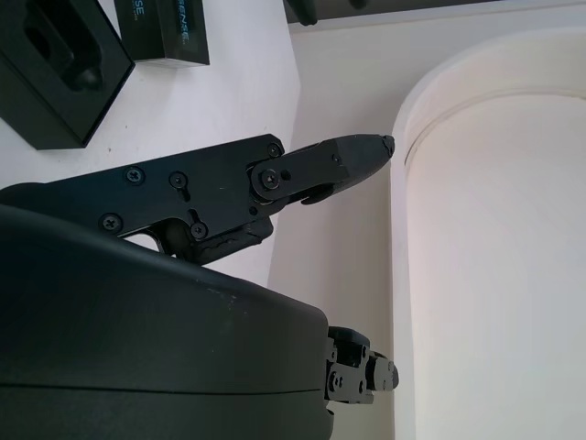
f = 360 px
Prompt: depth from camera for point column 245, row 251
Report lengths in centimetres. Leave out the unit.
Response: 63.0

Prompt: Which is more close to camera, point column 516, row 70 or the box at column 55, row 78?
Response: box at column 55, row 78

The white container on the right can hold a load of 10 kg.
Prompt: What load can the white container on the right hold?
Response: It can hold a load of 10 kg.

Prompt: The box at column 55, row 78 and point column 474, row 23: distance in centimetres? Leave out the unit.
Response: 158.8

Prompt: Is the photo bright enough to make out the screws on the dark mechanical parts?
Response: Yes, the lighting is good enough to see the screws clearly.

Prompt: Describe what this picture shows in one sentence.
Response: A black robotic hand with jointed fingers reaches over a white surface beside a white, rounded-corner container, with dark boxes at the upper left.

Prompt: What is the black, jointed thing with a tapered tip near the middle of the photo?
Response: A robotic finger

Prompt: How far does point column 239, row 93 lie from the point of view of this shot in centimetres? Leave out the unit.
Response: 58.2

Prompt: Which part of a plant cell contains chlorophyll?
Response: The chloroplast

